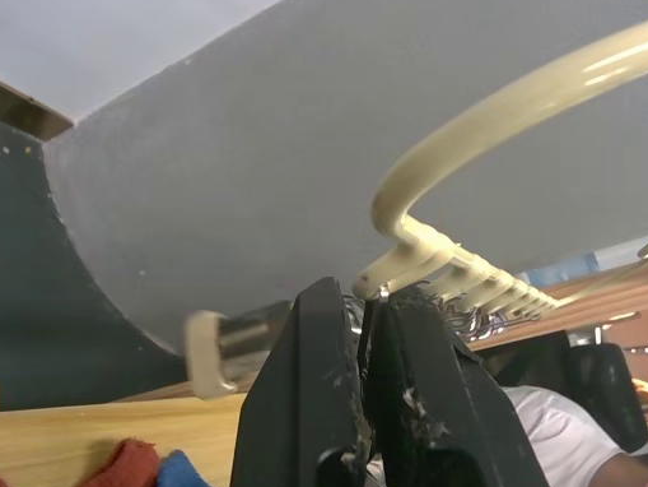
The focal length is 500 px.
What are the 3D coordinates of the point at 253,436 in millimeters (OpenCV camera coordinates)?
(-9, 24, 62)

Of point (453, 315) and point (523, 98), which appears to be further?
point (453, 315)

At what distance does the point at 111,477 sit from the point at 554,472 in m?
0.895

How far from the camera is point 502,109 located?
0.203ft

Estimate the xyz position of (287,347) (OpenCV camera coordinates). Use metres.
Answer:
(-0.005, 0.015, 0.073)

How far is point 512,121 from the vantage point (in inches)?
2.44

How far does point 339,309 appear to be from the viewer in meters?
0.079

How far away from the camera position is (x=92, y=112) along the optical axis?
3.523ft

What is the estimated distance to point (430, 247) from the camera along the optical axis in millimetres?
82

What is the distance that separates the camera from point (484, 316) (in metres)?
0.122

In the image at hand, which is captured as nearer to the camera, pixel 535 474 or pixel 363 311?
pixel 535 474

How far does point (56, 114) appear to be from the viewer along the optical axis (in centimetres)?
105.3

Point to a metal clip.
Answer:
[358, 307]

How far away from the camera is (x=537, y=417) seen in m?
0.941

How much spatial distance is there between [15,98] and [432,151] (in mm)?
1147

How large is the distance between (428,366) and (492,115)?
1.32 inches

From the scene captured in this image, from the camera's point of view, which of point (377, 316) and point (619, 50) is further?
point (377, 316)

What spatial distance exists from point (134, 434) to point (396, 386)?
30.7 cm
